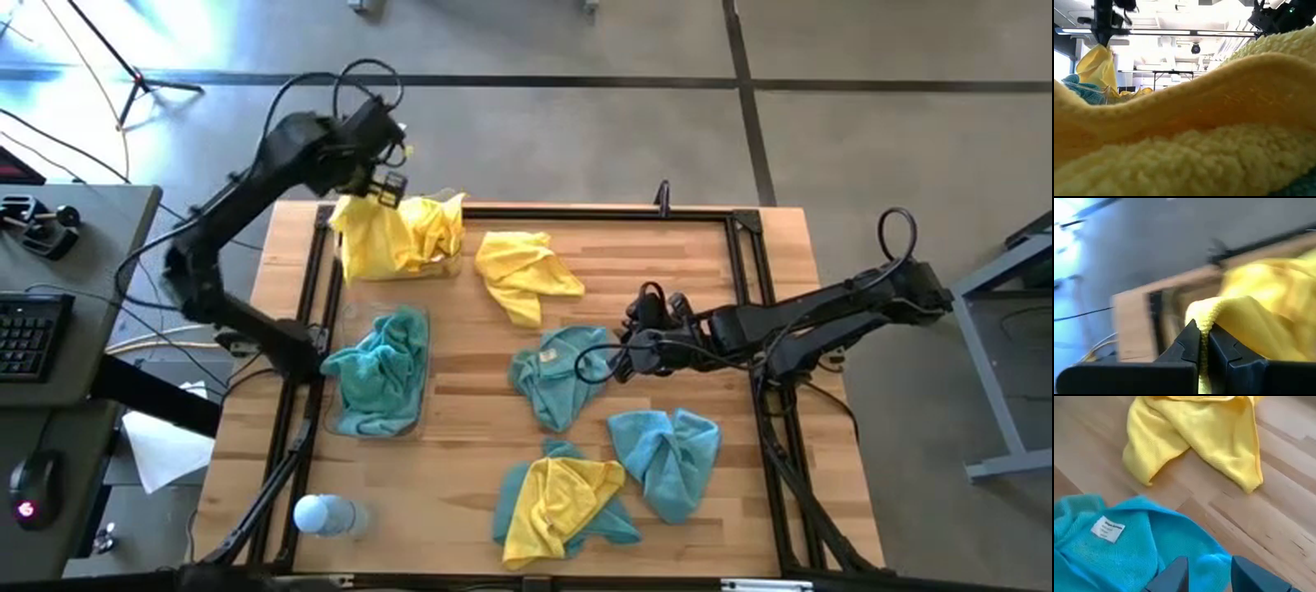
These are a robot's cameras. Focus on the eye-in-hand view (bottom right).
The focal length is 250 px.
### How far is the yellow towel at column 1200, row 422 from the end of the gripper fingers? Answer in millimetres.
250

